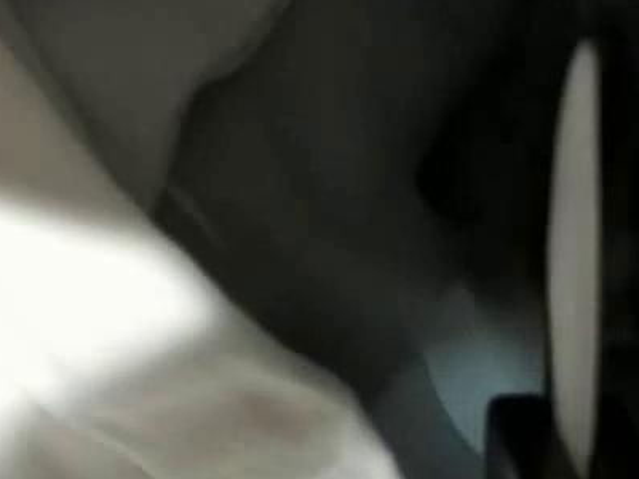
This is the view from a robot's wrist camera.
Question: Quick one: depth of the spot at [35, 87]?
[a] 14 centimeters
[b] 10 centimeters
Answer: a

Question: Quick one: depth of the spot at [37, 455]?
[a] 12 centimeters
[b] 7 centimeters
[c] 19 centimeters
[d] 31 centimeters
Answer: c

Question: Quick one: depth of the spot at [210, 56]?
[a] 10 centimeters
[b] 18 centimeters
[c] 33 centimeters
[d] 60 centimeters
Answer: b

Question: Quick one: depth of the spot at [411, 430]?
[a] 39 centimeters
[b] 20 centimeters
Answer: b

